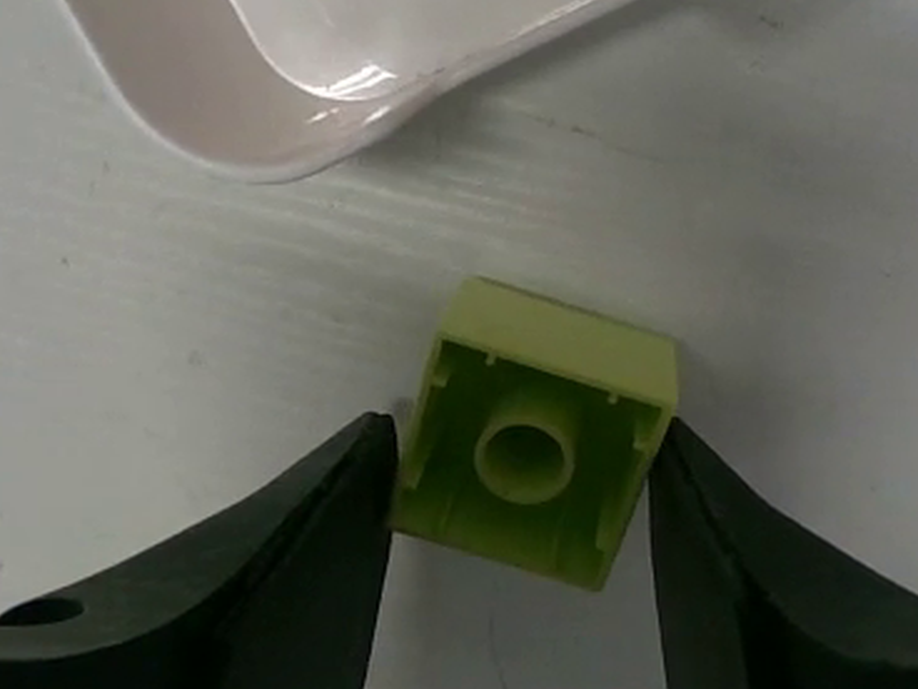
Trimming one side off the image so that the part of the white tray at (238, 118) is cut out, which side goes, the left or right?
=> left
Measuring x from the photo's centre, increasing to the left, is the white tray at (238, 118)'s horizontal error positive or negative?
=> positive
